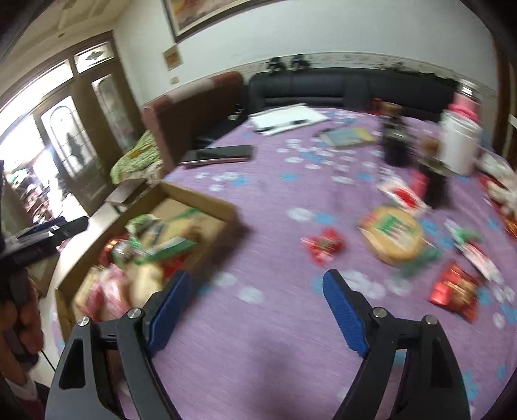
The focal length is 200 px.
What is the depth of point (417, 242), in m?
0.162
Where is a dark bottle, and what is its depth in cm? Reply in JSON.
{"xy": [396, 136], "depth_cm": 25.7}
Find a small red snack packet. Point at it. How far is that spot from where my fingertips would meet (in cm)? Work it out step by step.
Where the fingertips would meet: pixel (258, 271), depth ≈ 12.9 cm
Small red snack packet: pixel (323, 244), depth ≈ 20.2 cm
Forward = object depth - fingertip depth = 20.2 - 12.9 = 7.3 cm
Right of the fingertips ≈ 7.0 cm
Down from the fingertips ≈ -0.8 cm
Straight-line distance = √(forward² + right² + down²) = √(7.3² + 7.0² + (-0.8)²) = 10.1 cm
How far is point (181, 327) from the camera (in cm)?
17.4
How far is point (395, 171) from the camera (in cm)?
27.2
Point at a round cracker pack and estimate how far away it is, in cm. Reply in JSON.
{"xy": [393, 234], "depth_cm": 17.7}
